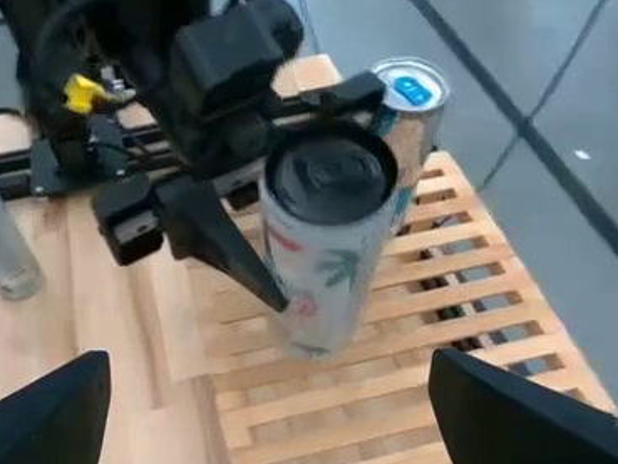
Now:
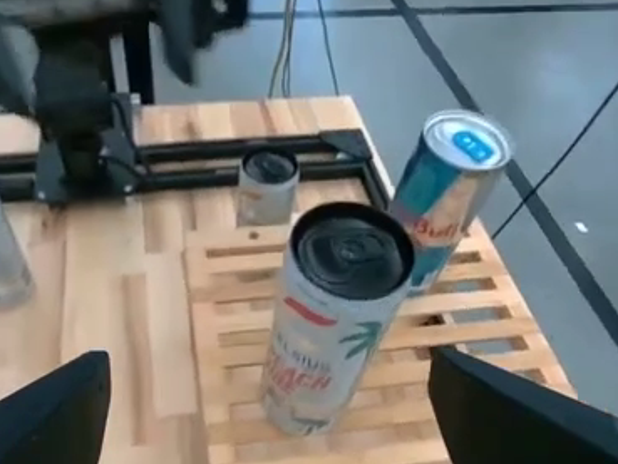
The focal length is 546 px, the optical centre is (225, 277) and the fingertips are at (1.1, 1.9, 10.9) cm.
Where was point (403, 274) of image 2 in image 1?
[384, 194]
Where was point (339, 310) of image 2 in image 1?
[310, 235]
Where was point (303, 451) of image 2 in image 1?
[308, 385]
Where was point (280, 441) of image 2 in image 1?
[285, 380]
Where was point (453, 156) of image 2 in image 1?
[394, 102]
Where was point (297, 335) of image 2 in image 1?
[280, 265]
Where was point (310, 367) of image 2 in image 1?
[293, 293]
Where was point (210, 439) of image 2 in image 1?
[217, 389]
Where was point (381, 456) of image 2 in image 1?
[380, 385]
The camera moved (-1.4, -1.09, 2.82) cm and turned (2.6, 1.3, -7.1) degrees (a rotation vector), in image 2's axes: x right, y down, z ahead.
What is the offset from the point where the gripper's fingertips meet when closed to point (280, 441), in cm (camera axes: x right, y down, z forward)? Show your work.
Same point in image 1: (285, 380)
Lens distortion: small
Without the rotation = (285, 380) rotated by (-2.6, -1.3, 7.1) degrees = (258, 412)
Parallax in y = 412 − 441 = -29 px
Pixels from centre = 412 − 277 = 135 px
Depth = (focal length × move down − pixels from centre × move ahead) / parallax = (546 × (-1.09) − 135 × 2.82) / (-29) = (-595.14 − 380.7) / (-29) = -975.84 / (-29) = 33.6 cm
Right of the camera = (x − centre x) × depth / focal length = (280 − 225) × 33.6 / 546 = 3.4 cm
Down from the camera = (y − centre y) × depth / focal length = (441 − 277) × 33.6 / 546 = 10.1 cm
From the fingertips = (right, down, depth) − fingertips = (3.4, 10.1, 33.6) − (1.1, 1.9, 10.9) = (2.3, 8.2, 22.7) cm
Between the fingers? no
